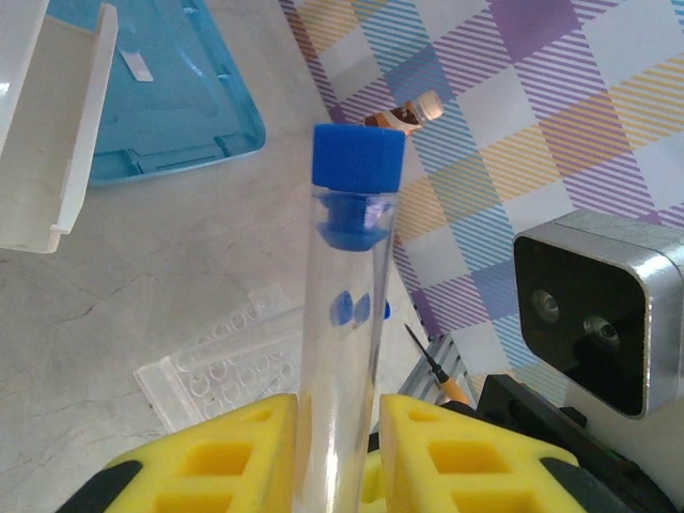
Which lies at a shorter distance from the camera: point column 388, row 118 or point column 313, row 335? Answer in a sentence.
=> Point column 313, row 335 is nearer.
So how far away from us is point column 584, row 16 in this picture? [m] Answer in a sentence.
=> It's roughly 0.531 m from the lens.
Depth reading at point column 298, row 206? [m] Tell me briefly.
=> About 0.494 m.
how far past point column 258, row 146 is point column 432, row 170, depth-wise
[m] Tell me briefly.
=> About 0.222 m.
